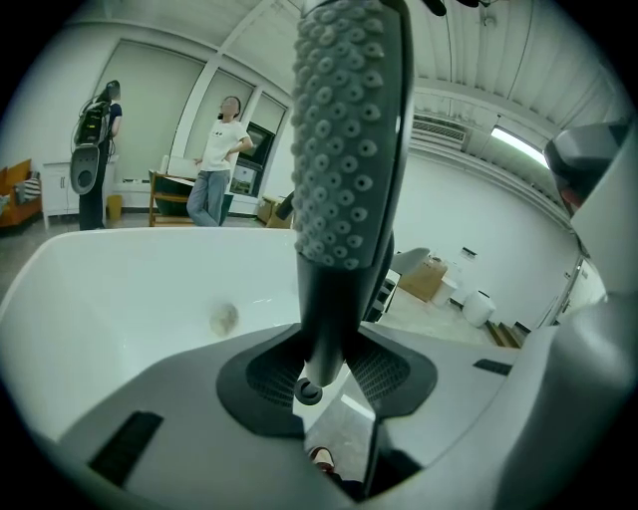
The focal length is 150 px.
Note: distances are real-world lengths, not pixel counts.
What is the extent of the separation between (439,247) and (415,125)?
2.261 meters

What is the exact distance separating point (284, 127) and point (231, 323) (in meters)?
3.458

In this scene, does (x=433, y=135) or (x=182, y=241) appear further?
(x=433, y=135)

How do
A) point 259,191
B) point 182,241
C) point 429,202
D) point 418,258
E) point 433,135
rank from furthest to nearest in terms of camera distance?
point 259,191 > point 429,202 > point 433,135 > point 418,258 > point 182,241

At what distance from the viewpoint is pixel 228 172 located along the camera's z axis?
121.6 cm

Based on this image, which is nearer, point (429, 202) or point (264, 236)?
point (264, 236)

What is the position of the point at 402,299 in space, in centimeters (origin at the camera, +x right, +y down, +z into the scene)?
(111.0, 63.0, 189.6)

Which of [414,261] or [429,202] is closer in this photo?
[414,261]

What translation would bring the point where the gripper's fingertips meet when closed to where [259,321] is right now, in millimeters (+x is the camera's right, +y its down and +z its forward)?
(-355, 326, 662)

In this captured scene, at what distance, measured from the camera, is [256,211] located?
3009 millimetres

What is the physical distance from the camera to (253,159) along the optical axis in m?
2.594

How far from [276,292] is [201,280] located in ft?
1.680

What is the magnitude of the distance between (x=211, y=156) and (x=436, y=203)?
3481 millimetres

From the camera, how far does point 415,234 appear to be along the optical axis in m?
2.727

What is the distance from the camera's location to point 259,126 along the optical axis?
224.6 cm

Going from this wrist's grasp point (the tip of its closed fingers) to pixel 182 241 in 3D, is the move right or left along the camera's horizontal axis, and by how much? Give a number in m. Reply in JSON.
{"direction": "left", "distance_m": 0.561}

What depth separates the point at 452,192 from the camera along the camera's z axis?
222.4 centimetres

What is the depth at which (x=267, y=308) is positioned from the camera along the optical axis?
2.883 feet

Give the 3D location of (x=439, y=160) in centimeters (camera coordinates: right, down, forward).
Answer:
(225.2, -178.9, 219.2)

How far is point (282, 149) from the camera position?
273.3 cm

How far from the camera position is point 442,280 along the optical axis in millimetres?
2041

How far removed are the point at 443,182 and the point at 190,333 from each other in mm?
3841

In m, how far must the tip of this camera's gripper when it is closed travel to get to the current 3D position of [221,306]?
0.782

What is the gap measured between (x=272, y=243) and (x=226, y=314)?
46.5 cm

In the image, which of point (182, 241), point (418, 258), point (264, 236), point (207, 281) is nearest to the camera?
point (182, 241)

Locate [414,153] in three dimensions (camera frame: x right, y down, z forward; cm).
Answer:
(185.0, -200.6, 242.1)

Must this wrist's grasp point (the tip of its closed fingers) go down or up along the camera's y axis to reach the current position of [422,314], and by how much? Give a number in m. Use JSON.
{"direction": "down", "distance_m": 0.742}
